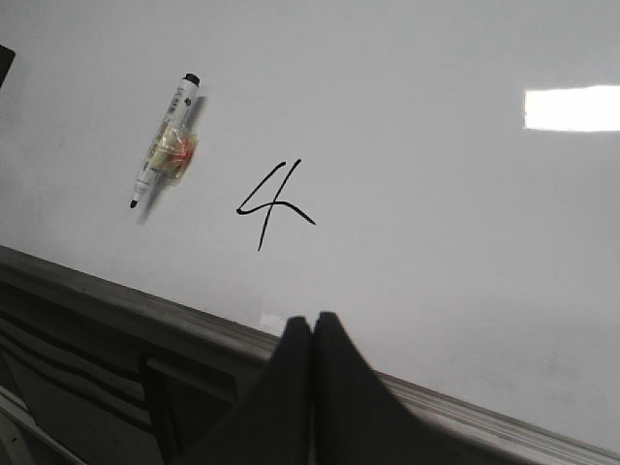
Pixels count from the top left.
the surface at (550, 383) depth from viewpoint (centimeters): 24.7
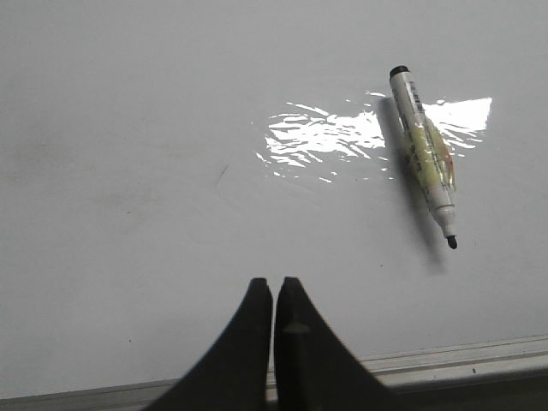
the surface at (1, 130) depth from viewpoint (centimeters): 30.0
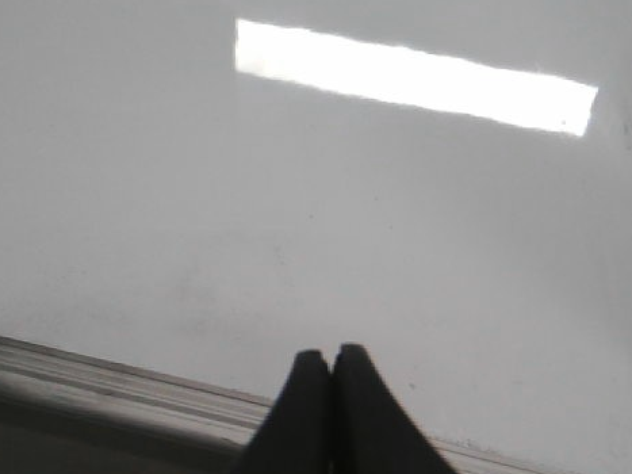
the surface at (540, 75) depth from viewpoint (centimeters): 27.6
